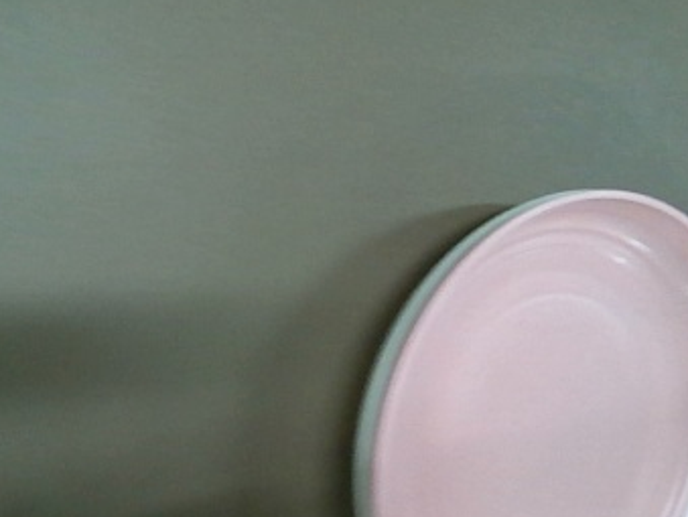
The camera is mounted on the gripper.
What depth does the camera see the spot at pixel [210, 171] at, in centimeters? 26.3 centimetres.
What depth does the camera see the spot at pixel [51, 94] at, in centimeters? 23.8 centimetres.
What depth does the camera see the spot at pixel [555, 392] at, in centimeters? 32.2 centimetres.
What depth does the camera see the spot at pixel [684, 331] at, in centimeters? 34.7 centimetres.
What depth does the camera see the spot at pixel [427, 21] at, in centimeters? 30.0 centimetres.
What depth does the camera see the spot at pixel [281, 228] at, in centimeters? 27.5 centimetres.
